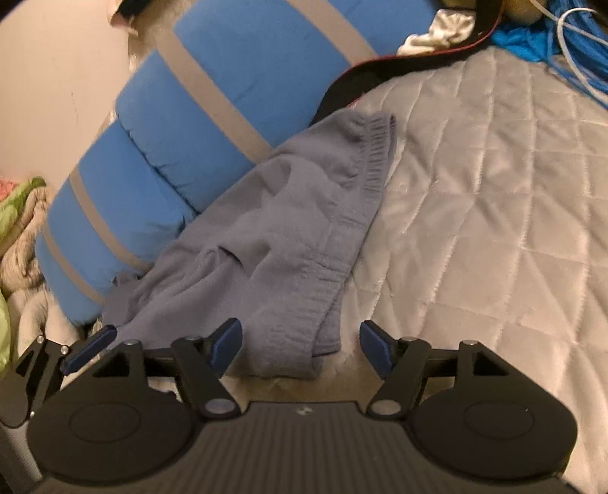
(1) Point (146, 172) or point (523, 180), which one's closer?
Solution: Point (523, 180).
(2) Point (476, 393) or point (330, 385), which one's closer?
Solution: Point (476, 393).
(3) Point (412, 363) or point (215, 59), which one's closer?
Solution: Point (412, 363).
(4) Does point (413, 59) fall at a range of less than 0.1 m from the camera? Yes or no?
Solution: No.
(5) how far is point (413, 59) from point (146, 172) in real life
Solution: About 0.505 m.
